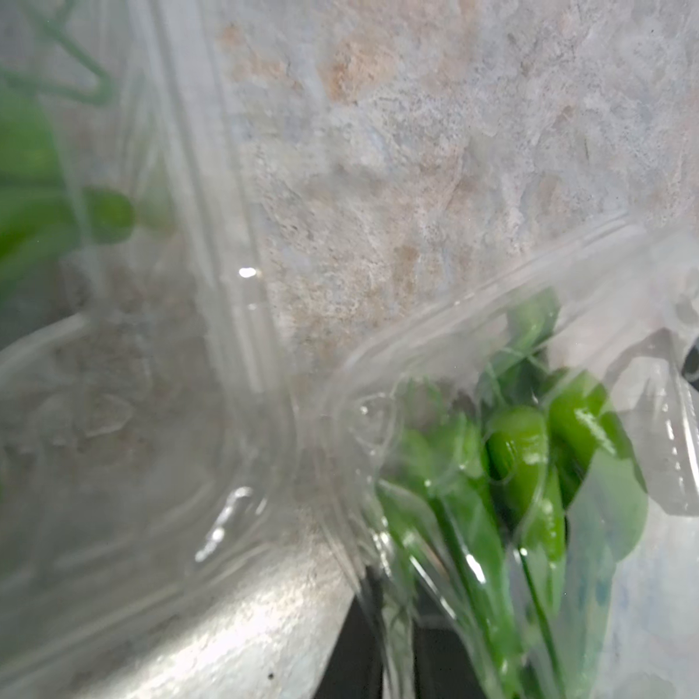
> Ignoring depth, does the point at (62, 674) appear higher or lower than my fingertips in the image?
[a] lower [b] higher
a
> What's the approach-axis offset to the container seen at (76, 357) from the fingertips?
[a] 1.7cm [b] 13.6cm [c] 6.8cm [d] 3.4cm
a
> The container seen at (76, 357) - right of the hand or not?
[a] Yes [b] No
b
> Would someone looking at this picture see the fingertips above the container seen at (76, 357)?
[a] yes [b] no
b
